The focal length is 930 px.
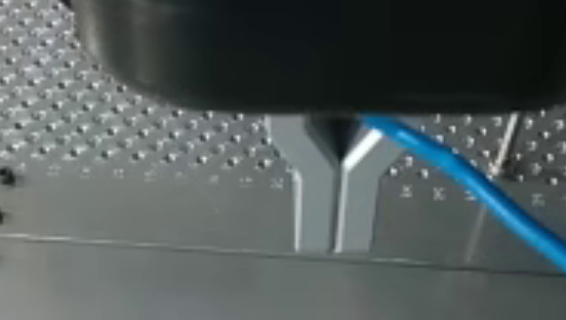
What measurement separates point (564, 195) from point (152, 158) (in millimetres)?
257

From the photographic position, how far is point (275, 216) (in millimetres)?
559

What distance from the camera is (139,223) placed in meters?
0.553

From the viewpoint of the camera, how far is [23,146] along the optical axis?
0.591 metres

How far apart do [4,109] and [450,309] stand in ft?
1.029

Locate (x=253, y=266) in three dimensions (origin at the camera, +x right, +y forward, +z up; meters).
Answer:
(-0.017, 0.535, -0.061)

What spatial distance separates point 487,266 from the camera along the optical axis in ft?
1.775

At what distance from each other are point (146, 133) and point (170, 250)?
0.313 ft

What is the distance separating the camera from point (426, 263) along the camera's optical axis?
0.542 m

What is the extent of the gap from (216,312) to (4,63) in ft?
0.823

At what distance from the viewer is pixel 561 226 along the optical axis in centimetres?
56.3

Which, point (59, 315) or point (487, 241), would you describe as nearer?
point (59, 315)

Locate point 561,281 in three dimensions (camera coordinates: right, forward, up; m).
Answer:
(0.159, 0.536, -0.070)

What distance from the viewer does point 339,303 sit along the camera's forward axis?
1.708 feet

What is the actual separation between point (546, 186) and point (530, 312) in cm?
9.6

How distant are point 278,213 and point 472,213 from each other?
11.7 centimetres

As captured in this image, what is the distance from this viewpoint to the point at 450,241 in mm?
552

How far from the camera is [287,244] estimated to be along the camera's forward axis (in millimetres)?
546

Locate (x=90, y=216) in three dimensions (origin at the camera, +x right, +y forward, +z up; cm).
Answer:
(-11.5, 55.4, -3.4)
